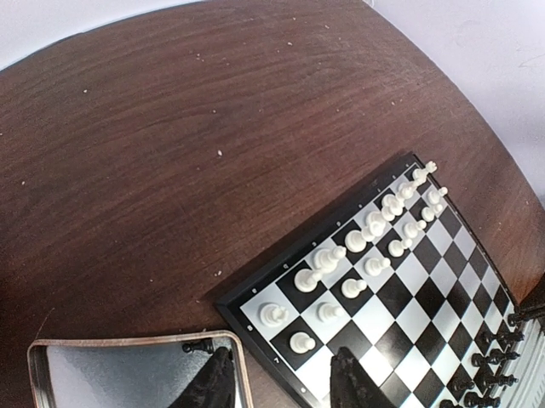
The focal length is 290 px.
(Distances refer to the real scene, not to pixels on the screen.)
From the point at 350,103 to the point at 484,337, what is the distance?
1.077ft

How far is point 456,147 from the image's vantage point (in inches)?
15.05

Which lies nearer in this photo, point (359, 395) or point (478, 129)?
point (359, 395)

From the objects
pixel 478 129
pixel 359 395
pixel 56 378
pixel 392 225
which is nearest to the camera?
pixel 359 395

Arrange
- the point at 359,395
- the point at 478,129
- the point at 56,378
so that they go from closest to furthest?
the point at 359,395
the point at 56,378
the point at 478,129

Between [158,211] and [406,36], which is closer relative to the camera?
[158,211]

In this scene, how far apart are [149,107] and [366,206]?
0.241 m

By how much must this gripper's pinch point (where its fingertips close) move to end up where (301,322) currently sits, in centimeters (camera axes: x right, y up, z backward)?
(1.5, -3.1, -11.3)

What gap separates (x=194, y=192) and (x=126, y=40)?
0.828 ft

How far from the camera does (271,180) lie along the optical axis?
0.267 metres

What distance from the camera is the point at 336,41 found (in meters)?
0.407

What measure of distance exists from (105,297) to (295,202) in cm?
18.4

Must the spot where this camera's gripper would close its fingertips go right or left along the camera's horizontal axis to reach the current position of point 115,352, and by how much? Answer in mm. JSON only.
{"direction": "left", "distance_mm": 125}

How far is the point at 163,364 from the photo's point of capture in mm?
181

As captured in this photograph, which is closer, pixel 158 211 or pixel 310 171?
pixel 158 211

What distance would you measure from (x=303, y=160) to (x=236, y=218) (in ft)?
0.313

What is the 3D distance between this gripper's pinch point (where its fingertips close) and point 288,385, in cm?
11.8

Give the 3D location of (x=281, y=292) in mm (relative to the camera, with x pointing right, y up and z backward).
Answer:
(1, -61, -212)

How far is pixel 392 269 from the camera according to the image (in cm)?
24.5

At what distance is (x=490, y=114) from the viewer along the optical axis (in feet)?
1.533

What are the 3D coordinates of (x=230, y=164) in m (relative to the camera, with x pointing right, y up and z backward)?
(-0.047, 0.044, -0.262)

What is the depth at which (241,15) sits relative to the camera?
0.372 m

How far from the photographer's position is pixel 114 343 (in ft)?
0.567

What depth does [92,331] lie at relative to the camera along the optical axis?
17.4cm

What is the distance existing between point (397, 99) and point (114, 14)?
1.482 ft

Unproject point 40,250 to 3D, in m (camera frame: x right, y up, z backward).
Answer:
(-0.203, -0.032, -0.183)

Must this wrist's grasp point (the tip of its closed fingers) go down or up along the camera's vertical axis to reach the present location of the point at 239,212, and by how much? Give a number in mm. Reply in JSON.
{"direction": "up", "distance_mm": 52}
